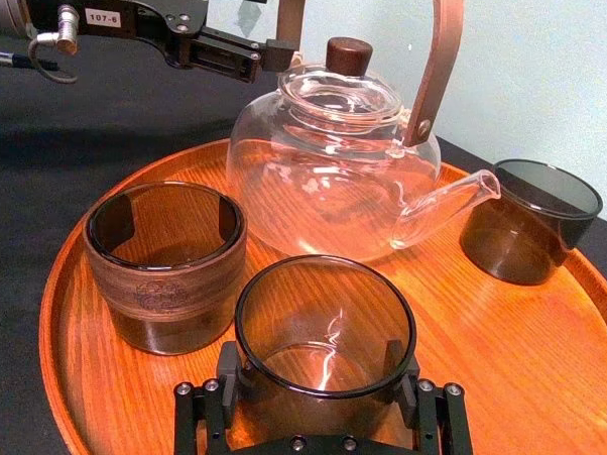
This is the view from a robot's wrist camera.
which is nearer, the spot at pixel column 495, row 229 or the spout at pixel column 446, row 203 the spout at pixel column 446, row 203
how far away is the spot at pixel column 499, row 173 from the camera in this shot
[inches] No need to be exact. 10 inches
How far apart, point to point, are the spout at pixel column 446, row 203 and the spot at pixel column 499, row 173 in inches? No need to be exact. 3 inches
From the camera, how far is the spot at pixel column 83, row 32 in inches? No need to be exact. 9 inches
